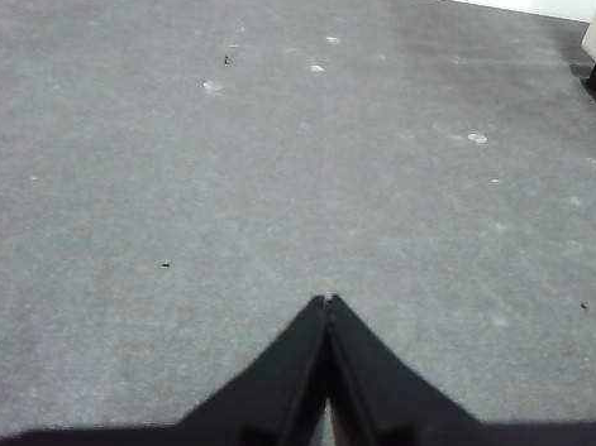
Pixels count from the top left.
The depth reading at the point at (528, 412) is 9.7 in.
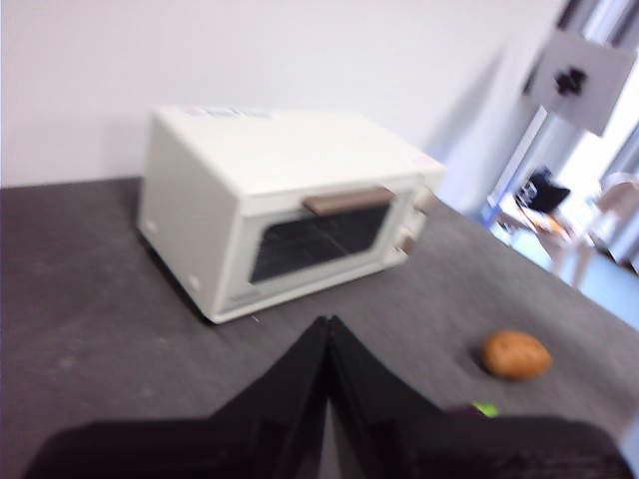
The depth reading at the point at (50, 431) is 15.7 in.
